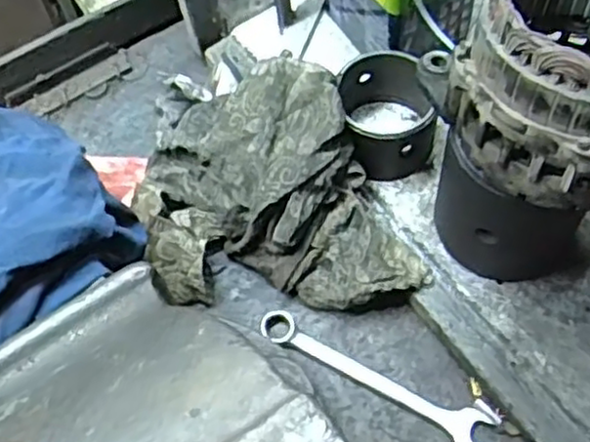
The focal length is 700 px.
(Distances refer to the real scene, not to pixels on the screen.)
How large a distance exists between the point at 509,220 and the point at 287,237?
0.544 ft

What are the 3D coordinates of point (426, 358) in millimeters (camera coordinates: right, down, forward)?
(109, 113, 566)

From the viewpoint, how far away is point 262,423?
0.280 meters

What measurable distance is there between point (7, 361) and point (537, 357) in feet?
1.210

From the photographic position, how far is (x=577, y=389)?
511 millimetres

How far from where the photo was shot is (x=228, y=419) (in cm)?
28.7

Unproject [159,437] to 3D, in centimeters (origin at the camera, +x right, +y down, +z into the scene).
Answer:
(-5.5, 8.9, 28.9)

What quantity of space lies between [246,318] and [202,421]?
30.4 centimetres

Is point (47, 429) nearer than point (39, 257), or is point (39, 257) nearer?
point (47, 429)

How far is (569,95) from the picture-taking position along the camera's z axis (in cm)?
34.4

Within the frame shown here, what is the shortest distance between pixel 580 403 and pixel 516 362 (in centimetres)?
5.5

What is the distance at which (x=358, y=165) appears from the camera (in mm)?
580

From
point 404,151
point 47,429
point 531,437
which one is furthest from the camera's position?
point 404,151

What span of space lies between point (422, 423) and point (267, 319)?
0.150m

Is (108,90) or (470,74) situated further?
(108,90)

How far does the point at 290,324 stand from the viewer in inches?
22.60

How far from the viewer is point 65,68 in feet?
2.336

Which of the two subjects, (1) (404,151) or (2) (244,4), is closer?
(1) (404,151)

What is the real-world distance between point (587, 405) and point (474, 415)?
3.33 inches

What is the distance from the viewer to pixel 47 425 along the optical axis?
316mm

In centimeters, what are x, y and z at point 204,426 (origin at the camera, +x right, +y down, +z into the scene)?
(-3.6, 8.5, 28.8)

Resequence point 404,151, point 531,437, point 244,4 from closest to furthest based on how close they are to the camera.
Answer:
point 531,437 < point 404,151 < point 244,4

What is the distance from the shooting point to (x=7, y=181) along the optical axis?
0.469m
